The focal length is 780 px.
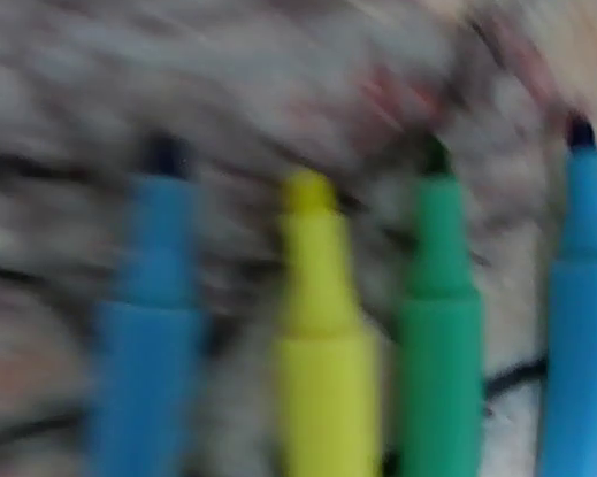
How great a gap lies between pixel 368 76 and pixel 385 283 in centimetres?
3.6

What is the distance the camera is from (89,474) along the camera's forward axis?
0.123m

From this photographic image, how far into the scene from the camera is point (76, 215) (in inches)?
4.76

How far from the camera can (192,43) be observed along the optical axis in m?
0.125

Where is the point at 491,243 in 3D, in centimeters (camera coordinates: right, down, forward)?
(3.7, 0.2, 14.2)

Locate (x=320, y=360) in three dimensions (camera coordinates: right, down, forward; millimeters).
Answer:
(4, 19, 119)

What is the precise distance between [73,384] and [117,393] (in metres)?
0.012

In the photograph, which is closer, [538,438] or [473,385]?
[473,385]

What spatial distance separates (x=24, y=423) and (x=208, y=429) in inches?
1.21

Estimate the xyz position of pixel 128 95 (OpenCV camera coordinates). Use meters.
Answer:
(-0.028, -0.023, 0.123)

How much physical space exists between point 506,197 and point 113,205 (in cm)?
7.3

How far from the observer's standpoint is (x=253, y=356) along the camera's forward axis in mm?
130

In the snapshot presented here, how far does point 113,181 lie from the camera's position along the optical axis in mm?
122

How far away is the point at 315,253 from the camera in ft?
0.399

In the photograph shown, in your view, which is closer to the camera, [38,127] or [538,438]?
[38,127]

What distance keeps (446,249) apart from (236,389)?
0.137 ft

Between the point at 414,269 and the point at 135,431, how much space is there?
5.2 cm

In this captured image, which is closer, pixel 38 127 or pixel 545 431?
pixel 38 127

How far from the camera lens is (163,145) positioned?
0.397ft

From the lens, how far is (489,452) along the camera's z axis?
0.144m

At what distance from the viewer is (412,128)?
5.39 inches
